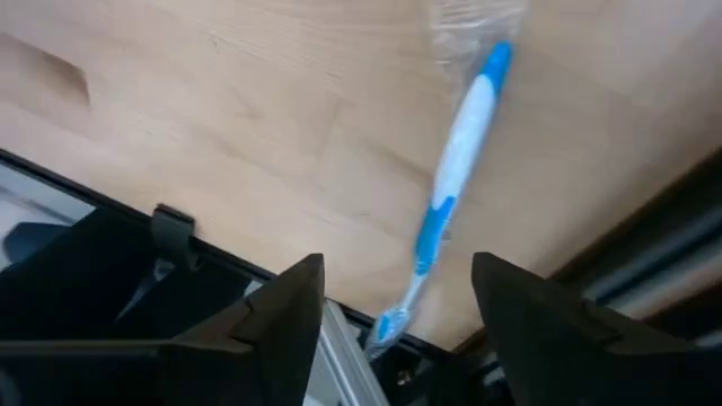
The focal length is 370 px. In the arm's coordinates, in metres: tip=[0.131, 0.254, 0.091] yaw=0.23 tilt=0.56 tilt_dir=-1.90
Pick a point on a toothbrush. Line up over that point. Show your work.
Toothbrush: pixel (467, 134)
Spot straight below the gripper: (443, 128)
Offset right in the picture ≈ 0.011 m
Offset up in the picture ≈ 0.003 m
Picture right, in the arm's axes = (cos(yaw), sin(yaw)) = (cos(0.23), sin(0.23)) = (0.974, 0.228)
Picture up, in the arm's axes = (-sin(yaw), cos(yaw)) = (-0.228, 0.974)
Move = offset right × picture right + offset up × picture up = 0.011 × (0.974, 0.228) + 0.003 × (-0.228, 0.974) = (0.010, 0.005) m
New position = tip + move = (0.131, 0.254) + (0.010, 0.005) = (0.141, 0.259) m
Distance to move = √(0.010² + 0.005²) = 0.011 m
Lined up already (within 0.02 m)? 0.011 < 0.02, so yes
